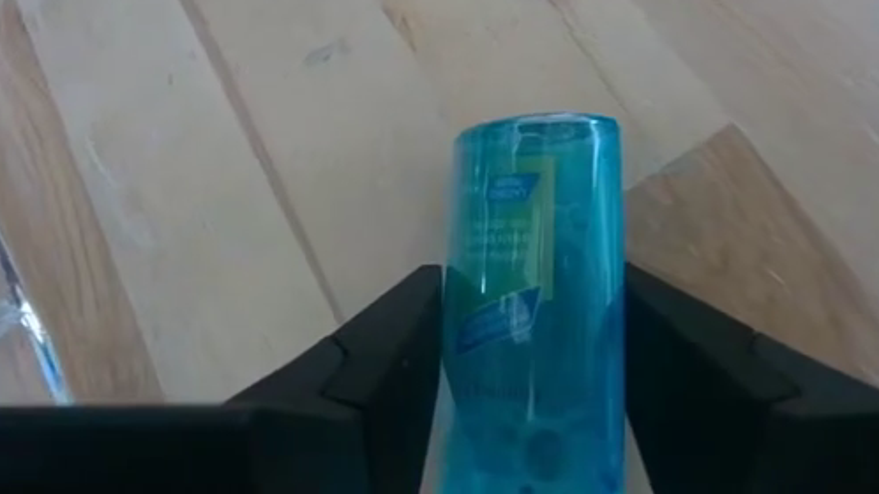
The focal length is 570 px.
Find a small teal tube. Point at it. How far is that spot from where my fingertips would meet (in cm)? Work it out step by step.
Where the fingertips would meet: at (531, 285), depth ≈ 11.0 cm
Small teal tube: at (532, 269), depth ≈ 8.5 cm
Forward = object depth - fingertip depth = 8.5 - 11.0 = -2.5 cm
Right of the fingertips ≈ -0.2 cm
Down from the fingertips ≈ -0.7 cm
Straight-line distance = sqrt(forward^2 + right^2 + down^2) = sqrt((-2.5)^2 + (-0.2)^2 + (-0.7)^2) = 2.6 cm
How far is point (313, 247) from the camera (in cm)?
11.0
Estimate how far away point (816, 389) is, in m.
0.060
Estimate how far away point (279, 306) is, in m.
0.109
